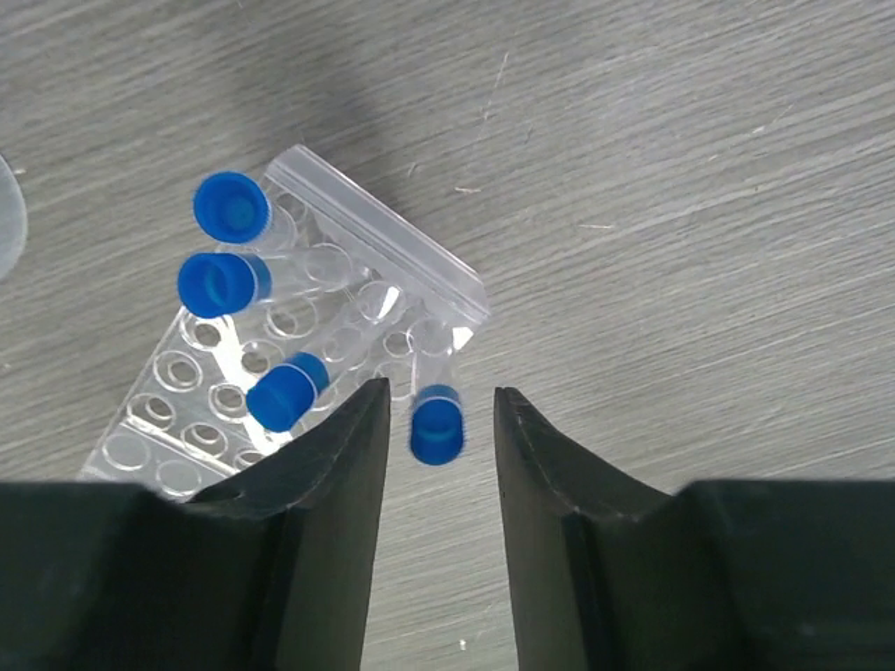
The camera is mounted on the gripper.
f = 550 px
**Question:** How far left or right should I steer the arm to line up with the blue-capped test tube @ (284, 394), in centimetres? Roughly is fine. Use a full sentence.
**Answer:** The lateral offset of the blue-capped test tube @ (284, 394) from the gripper fingertips is 3 centimetres left.

